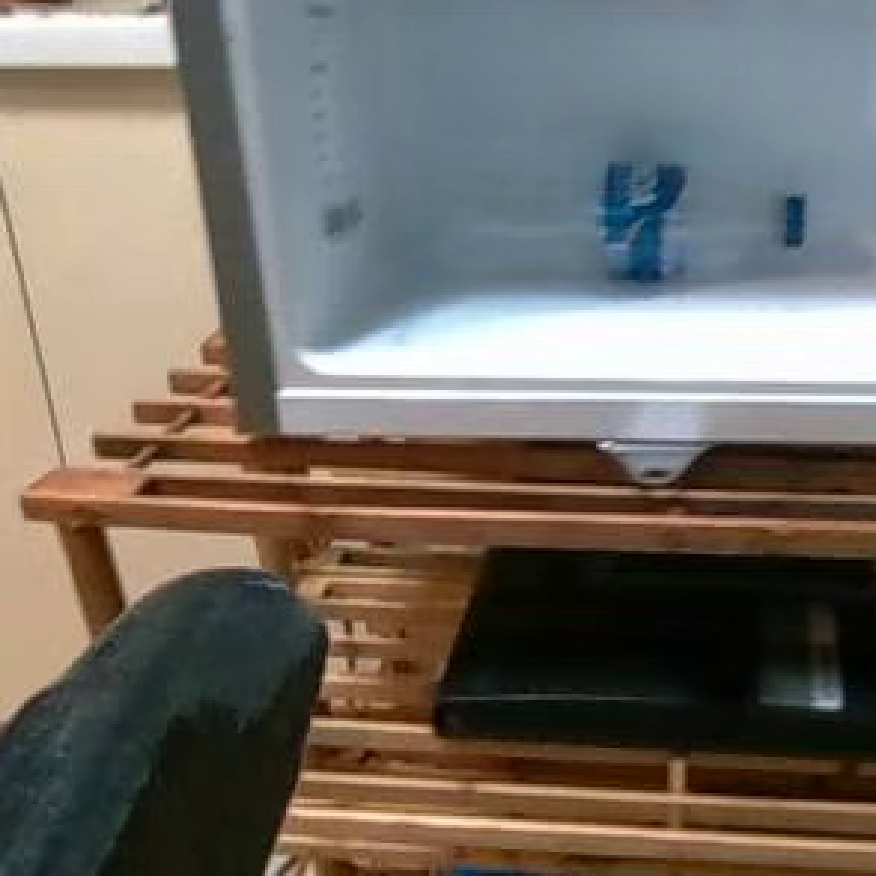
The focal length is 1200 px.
**Say the depth of the bottle at [639, 221].
(1) 32.5 cm
(2) 67.9 cm**
2

**Say the depth of the wooden rack at [657, 528].
(1) 76.5 cm
(2) 53.2 cm**
2

**Say the depth of the fridge at [657, 123].
(1) 69.5 cm
(2) 43.9 cm
(3) 110.1 cm**
1

**How wide is the bottle at [639, 221] from the gripper's point of view?
(1) 2.8 cm
(2) 4.2 cm**
2

**What's your best estimate of how long the bottle at [639, 221] is?
(1) 6.8 cm
(2) 9.9 cm**
1

